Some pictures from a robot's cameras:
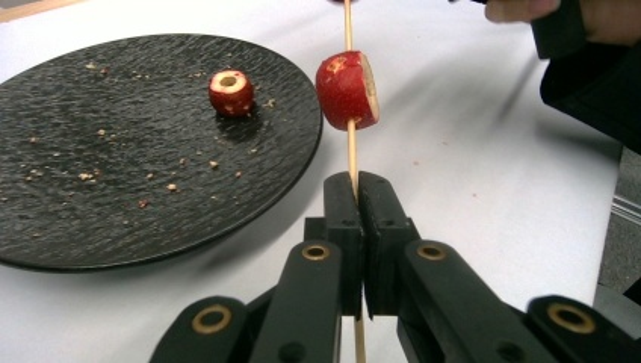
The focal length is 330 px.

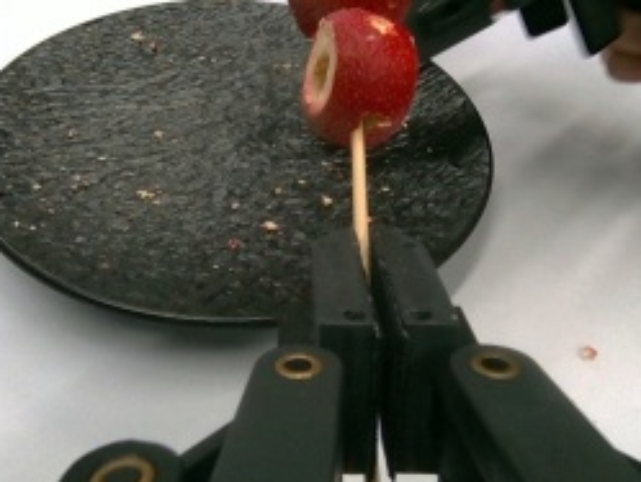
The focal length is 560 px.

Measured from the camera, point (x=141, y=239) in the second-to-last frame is 14.7 cm away.
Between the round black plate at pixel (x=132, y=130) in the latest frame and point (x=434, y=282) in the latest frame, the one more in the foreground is point (x=434, y=282) in the latest frame.
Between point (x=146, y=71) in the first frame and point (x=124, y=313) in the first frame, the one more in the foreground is point (x=124, y=313) in the first frame.
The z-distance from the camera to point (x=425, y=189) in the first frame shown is 20.1 cm.
